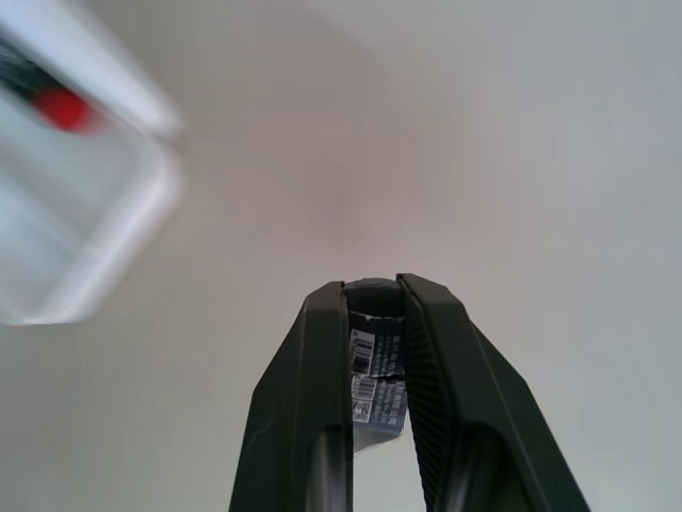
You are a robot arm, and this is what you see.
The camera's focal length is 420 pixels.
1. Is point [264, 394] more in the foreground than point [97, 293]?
Yes.
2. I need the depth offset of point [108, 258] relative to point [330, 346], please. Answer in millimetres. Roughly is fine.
103mm.
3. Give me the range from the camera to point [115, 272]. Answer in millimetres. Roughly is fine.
170mm.
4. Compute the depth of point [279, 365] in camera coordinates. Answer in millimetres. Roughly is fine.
68mm.
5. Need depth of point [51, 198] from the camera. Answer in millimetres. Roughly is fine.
176mm.
